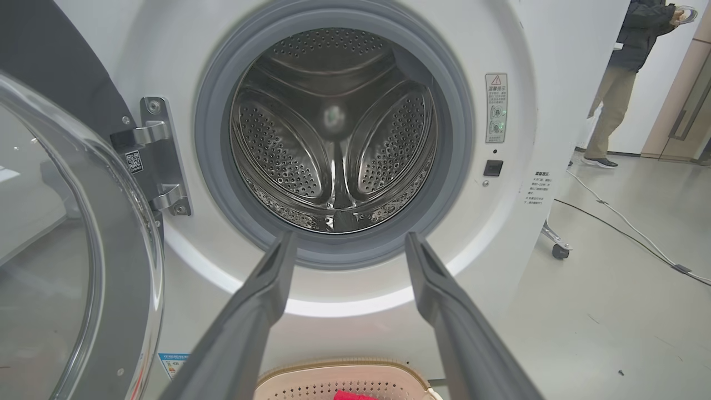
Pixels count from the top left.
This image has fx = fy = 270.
Range to the steel perforated drum @ 333,133?
A) 375 mm
B) 822 mm
C) 555 mm
D) 1219 mm
Answer: C
depth from camera for point 391,270
A) 363 mm
B) 248 mm
Answer: A
Could you check if point 190,24 is closer to the camera than 400 mm?
A) No
B) Yes
Answer: B
Depth-wise, which is further back, point 206,244 or point 205,158?
A) point 205,158
B) point 206,244
Answer: B
